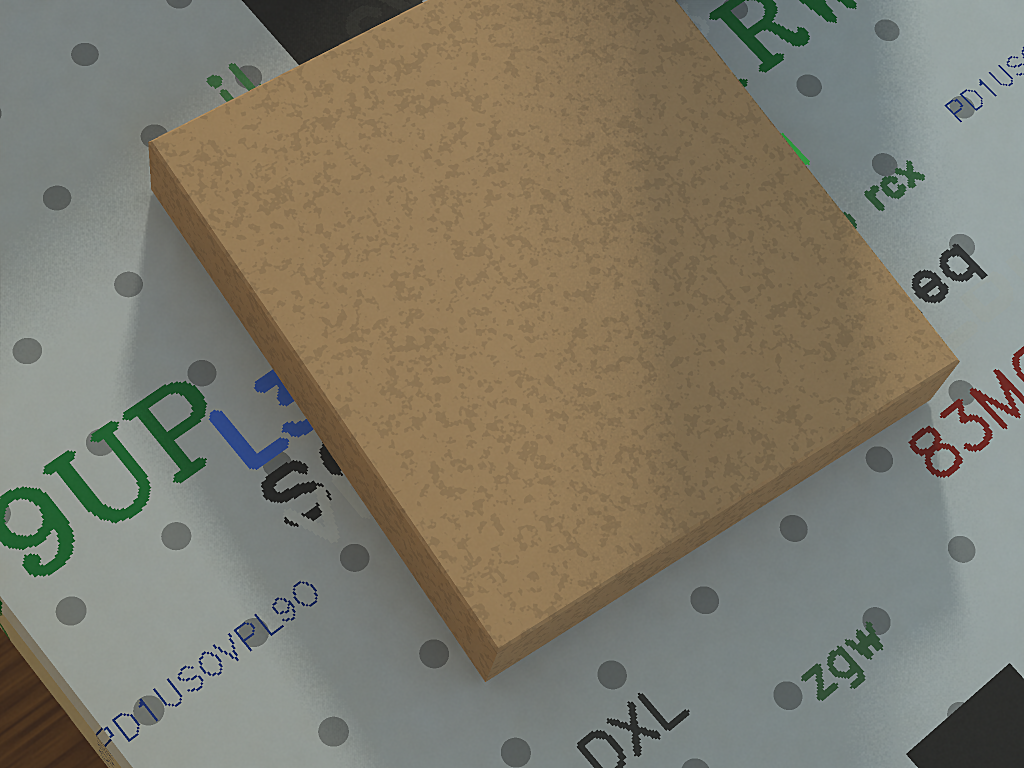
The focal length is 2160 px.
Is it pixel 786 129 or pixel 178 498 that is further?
pixel 786 129

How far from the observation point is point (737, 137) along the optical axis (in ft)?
1.996

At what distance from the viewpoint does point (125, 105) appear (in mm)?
621

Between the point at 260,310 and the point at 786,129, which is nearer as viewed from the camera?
the point at 260,310

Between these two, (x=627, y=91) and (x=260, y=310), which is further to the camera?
(x=627, y=91)

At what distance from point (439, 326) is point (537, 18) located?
102 millimetres

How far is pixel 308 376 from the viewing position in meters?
0.565

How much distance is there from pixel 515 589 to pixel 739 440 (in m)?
0.074

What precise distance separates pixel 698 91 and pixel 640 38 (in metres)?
0.023

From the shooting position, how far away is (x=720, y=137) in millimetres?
608

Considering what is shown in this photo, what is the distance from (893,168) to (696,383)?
0.113 m

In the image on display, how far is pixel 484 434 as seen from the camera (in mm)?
564

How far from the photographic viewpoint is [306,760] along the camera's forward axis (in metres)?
0.553

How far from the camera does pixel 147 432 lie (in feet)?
1.913

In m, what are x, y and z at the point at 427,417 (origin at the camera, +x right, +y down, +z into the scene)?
(-0.022, 0.009, 0.563)

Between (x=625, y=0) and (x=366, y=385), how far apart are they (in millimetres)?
143

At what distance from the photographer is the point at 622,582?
1.850ft

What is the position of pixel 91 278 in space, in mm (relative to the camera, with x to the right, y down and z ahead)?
(-116, -29, 599)

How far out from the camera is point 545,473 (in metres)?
0.561

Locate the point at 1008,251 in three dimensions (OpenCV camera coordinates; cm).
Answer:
(14.6, -3.9, 63.8)

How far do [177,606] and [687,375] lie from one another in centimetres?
14.8
